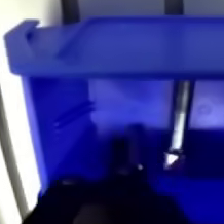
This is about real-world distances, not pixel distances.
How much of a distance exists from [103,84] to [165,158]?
51 millimetres

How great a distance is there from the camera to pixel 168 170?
21.5 centimetres

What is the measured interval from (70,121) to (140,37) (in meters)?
0.064

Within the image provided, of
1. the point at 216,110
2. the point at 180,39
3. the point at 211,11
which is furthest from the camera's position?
the point at 216,110

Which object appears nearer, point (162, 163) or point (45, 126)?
point (45, 126)

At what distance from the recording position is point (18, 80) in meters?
0.208

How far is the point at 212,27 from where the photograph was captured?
165 millimetres

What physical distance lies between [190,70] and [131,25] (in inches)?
2.53

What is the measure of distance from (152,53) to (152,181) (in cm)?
10.0

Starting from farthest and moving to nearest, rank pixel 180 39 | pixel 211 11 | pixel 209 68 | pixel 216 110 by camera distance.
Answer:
1. pixel 216 110
2. pixel 211 11
3. pixel 180 39
4. pixel 209 68

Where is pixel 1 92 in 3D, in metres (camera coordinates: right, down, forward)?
(-0.063, -0.011, 0.220)

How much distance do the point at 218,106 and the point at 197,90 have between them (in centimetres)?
1.4

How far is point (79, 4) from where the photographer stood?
0.609 feet

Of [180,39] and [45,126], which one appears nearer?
[180,39]

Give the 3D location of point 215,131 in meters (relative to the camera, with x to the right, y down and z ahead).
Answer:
(0.054, 0.010, 0.204)

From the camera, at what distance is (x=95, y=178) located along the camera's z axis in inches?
8.45

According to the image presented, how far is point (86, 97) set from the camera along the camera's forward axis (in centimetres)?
20.3

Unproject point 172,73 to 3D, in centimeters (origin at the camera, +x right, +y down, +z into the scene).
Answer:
(1.8, -1.2, 11.8)

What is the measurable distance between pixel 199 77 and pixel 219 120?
0.294 ft

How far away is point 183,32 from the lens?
160mm

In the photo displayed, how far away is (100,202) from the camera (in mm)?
126

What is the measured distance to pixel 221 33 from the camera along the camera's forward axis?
6.16 inches

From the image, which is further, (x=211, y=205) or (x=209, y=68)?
(x=211, y=205)
